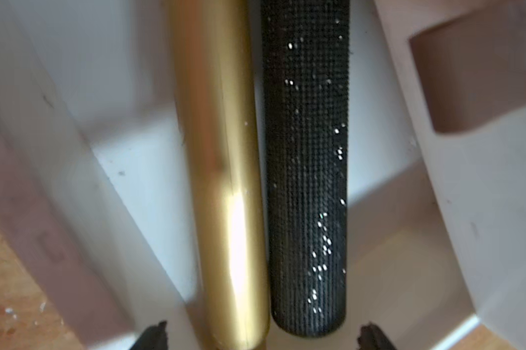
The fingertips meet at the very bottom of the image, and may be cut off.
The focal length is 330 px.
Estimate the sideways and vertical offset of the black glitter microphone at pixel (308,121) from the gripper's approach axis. 2.2 centimeters right / 3.3 centimeters up
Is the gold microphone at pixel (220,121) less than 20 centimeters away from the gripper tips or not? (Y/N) Y
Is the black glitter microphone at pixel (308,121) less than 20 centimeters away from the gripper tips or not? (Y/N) Y
